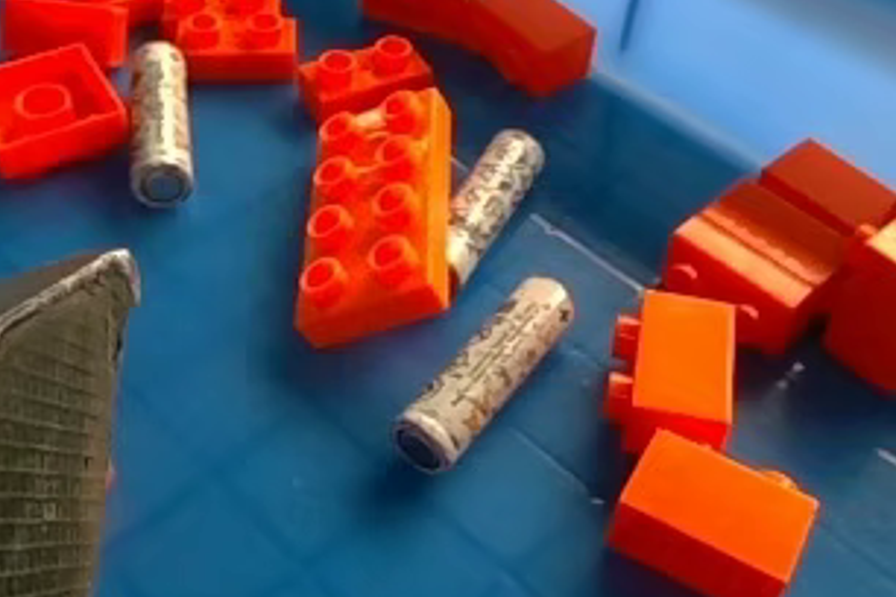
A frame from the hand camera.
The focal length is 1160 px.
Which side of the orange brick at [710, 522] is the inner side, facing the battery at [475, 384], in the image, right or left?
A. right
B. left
B. left
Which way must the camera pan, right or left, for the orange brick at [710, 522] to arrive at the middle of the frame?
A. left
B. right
B. right
